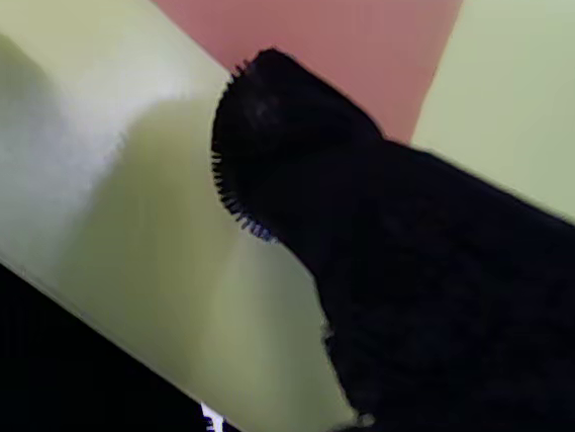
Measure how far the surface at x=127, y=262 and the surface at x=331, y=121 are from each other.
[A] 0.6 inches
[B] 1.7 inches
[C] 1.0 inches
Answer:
B
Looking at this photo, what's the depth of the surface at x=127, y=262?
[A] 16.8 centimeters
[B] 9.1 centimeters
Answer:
B
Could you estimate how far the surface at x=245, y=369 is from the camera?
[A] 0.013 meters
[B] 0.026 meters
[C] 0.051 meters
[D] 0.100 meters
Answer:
D
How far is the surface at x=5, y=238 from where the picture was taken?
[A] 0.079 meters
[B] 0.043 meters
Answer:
A
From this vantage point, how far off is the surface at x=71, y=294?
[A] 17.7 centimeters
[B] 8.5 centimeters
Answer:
B
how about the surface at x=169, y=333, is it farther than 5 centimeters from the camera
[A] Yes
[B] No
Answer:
A
